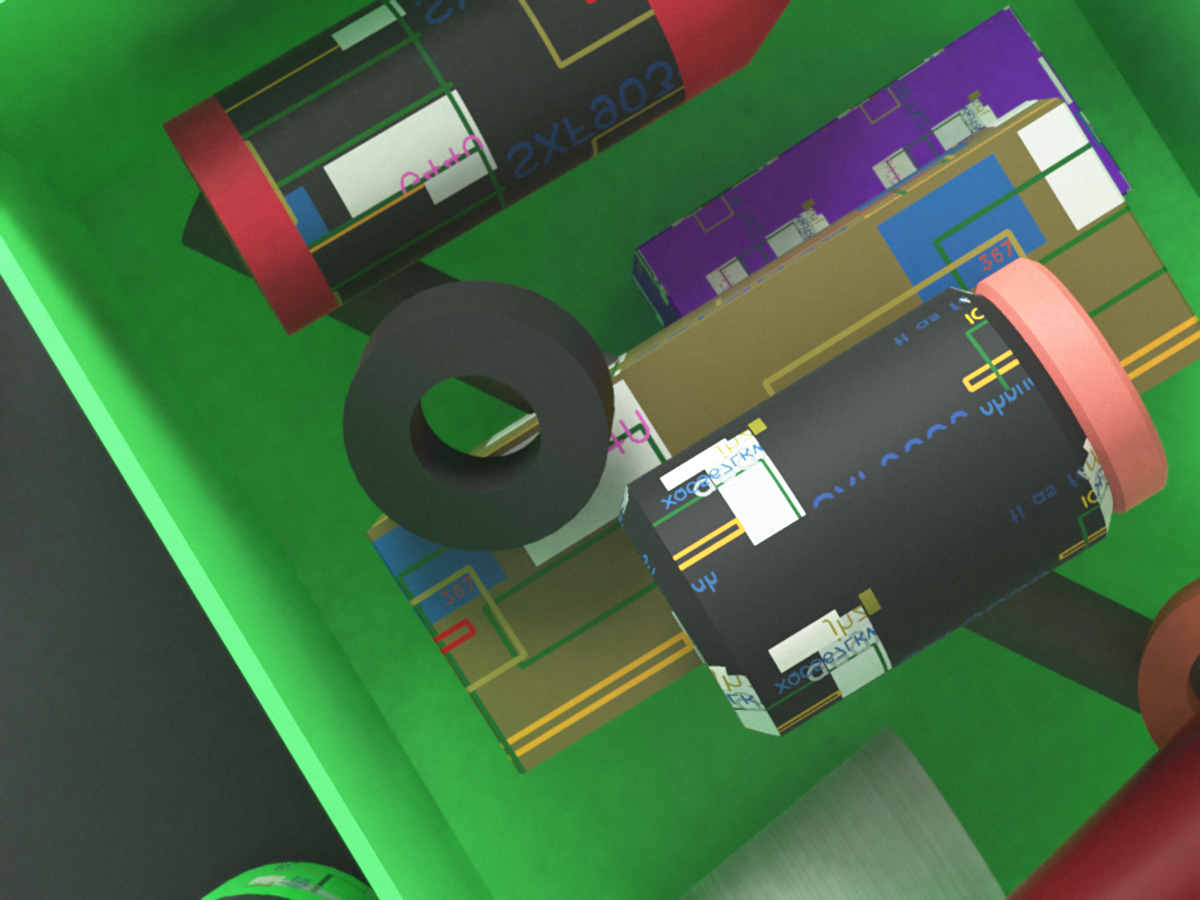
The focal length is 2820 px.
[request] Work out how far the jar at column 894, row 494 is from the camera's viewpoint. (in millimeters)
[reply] ~637 mm
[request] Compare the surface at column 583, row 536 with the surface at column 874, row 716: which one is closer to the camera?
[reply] the surface at column 583, row 536
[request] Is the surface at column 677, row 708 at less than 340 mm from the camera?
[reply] no
